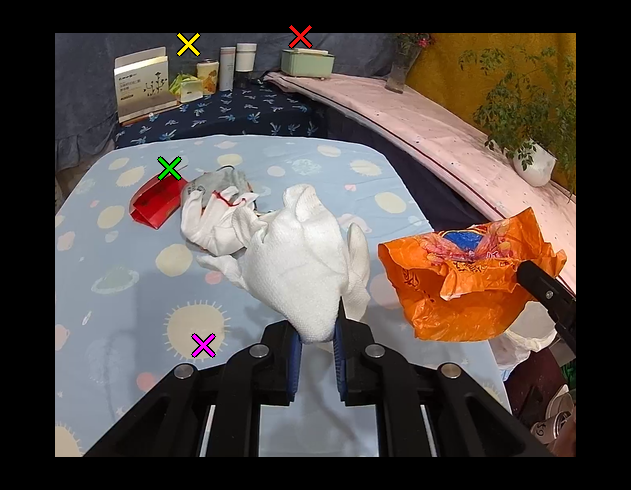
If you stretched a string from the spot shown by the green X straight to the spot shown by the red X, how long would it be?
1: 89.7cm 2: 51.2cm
1
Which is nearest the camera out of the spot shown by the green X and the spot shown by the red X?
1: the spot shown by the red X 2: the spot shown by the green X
2
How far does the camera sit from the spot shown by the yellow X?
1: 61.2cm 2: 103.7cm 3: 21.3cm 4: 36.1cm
1
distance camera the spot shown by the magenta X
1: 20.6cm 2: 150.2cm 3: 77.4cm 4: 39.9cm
1
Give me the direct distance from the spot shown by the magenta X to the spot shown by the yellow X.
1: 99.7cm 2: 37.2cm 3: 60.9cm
1
